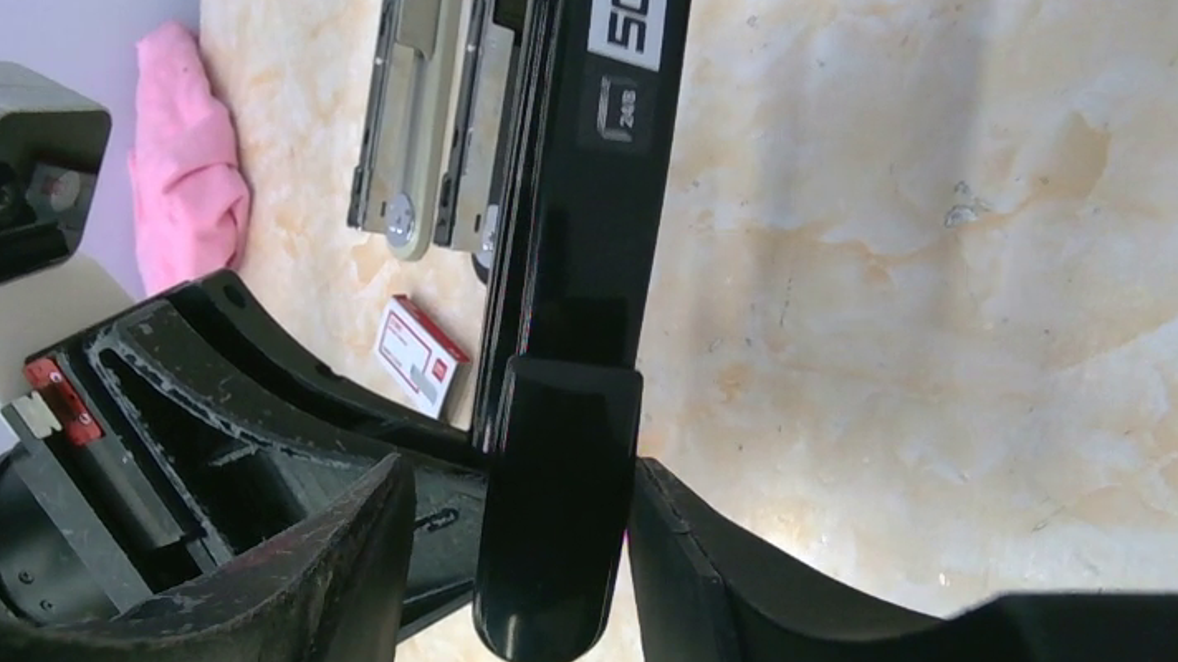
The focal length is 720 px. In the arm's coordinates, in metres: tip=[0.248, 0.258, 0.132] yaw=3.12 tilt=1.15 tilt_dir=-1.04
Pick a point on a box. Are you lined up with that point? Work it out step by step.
Box: pixel (422, 358)
Going straight down, the gripper lands at: (809, 442)
Error right in the image ~ -0.203 m
Error up in the image ~ 0.032 m
Image right, in the arm's axes = (cos(yaw), sin(yaw)) = (cos(3.12), sin(3.12)) = (-1.000, 0.022)
Image up, in the arm's axes = (-sin(yaw), cos(yaw)) = (-0.022, -1.000)
Move = error right * image right + error up * image up = -0.203 * (-1.000, 0.022) + 0.032 * (-0.022, -1.000) = (0.202, -0.036) m
New position = tip + move = (0.248, 0.258) + (0.202, -0.036) = (0.450, 0.222) m
Length of the move = sqrt(0.202**2 + (-0.036)**2) = 0.205 m
Lined up (within 0.02 m)? 0.205 >= 0.02, so no
